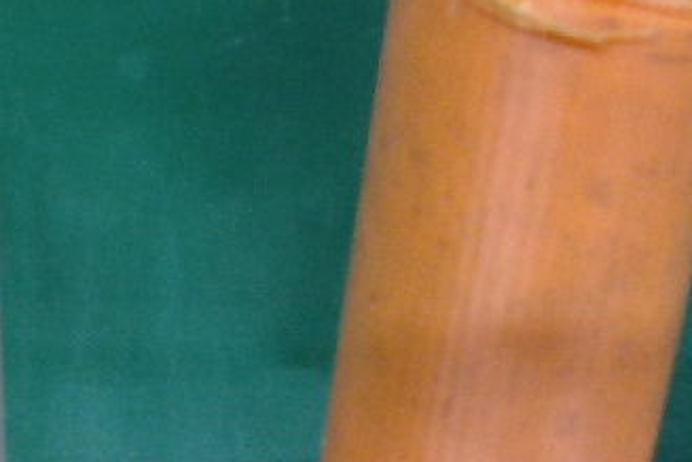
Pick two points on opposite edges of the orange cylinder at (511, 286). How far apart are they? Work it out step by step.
True size ≈ 4.8 cm
Edge pixels: (351, 259), (683, 316)
Apparent size = √((683 - 351)² + (316 - 259)²) = 337 px
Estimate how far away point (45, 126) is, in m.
0.15
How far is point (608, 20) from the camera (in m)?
0.12
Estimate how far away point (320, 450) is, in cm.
16.0
